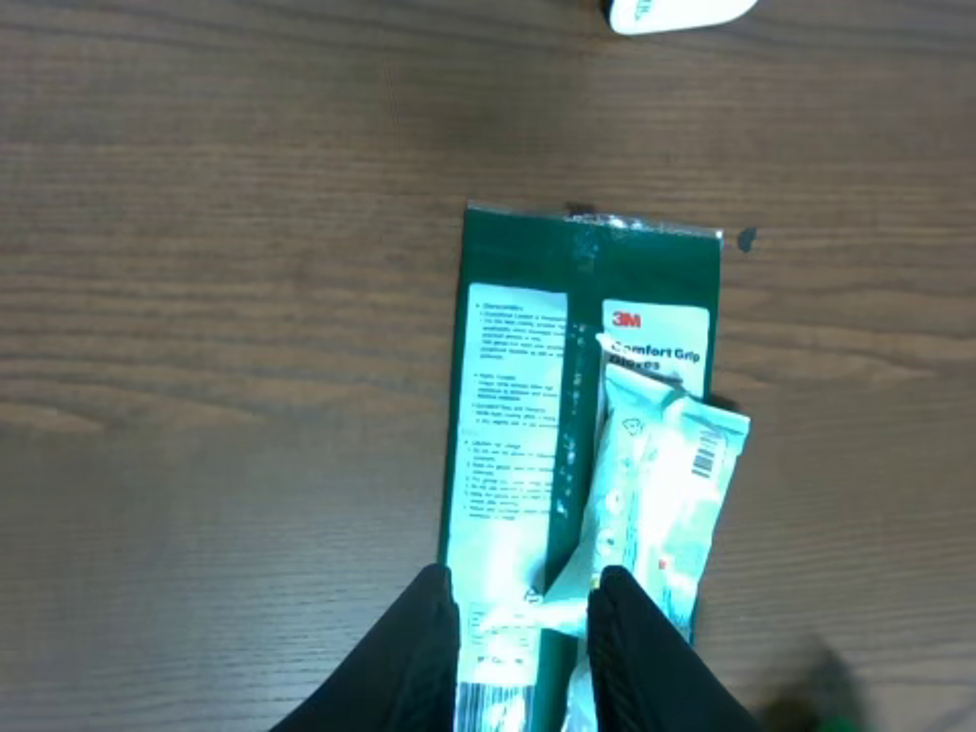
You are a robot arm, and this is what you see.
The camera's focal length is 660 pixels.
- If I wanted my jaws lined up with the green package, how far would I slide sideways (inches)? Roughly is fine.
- Right 1 in.
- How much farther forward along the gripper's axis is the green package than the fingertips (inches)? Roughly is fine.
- 10 in.
